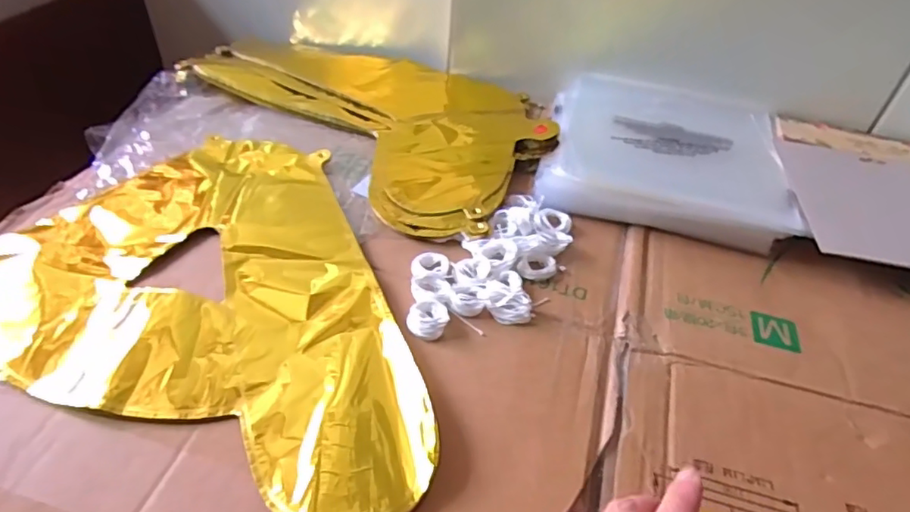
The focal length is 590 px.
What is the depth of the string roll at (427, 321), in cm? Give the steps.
Endpoints: (405, 320), (450, 320)
Physical span ≈ 3.1 cm
Apparent span = 450 - 405 = 45 px
Depth = focal length * physical span / apparent span = 590 * 3.1 / 45 = 40.6 cm
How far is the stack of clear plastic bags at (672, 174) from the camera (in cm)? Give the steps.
Endpoints: (535, 177), (810, 236)
Physical span ≈ 28.0 cm
Apparent span = sqrt((810 - 535)^2 + (236 - 177)^2) = 281 px
Depth = focal length * physical span / apparent span = 590 * 28.0 / 281 = 58.8 cm
